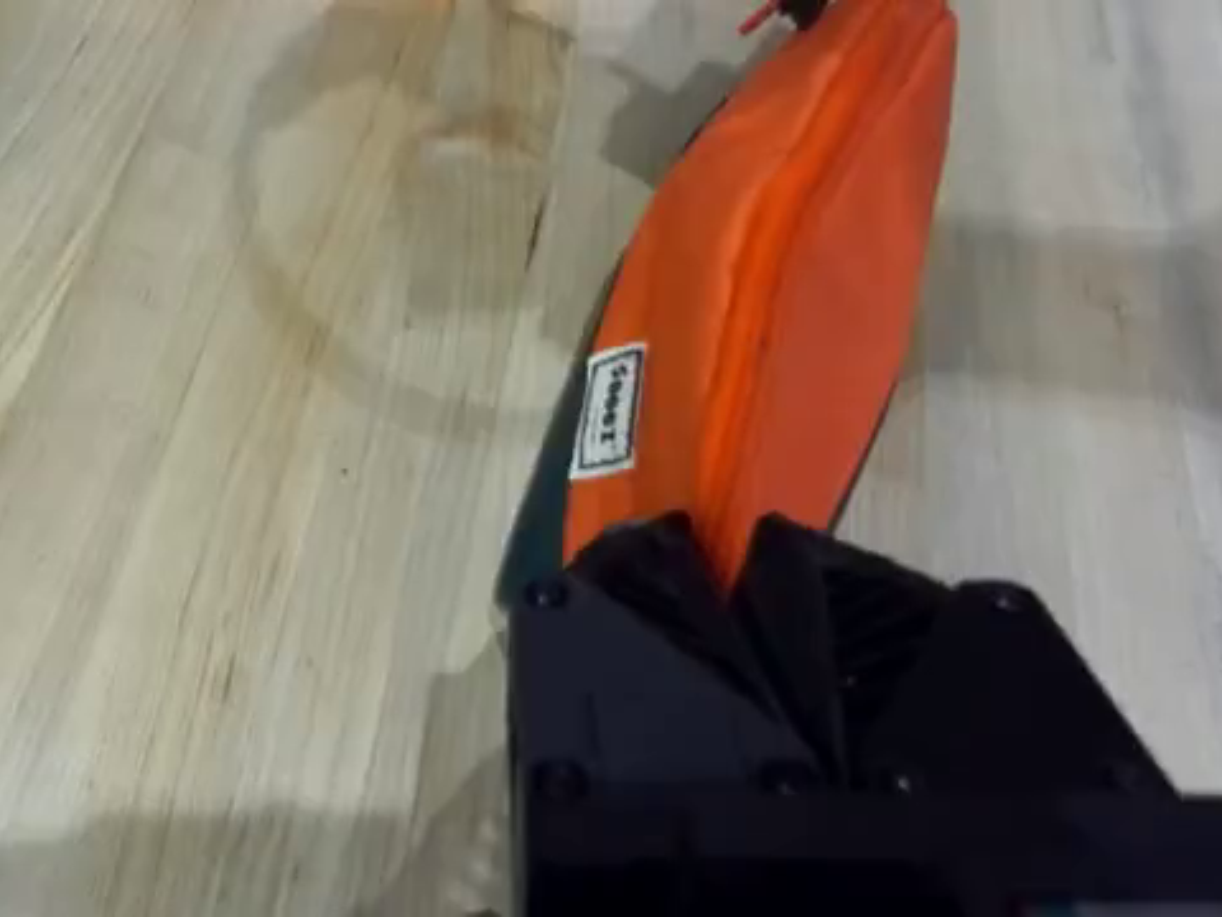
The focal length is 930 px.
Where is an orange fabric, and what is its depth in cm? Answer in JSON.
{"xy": [765, 294], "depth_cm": 20.6}
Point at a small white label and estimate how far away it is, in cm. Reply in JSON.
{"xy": [607, 436], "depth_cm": 23.6}
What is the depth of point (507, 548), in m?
0.265
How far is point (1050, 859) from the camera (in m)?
0.089
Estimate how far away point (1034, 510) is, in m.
0.292
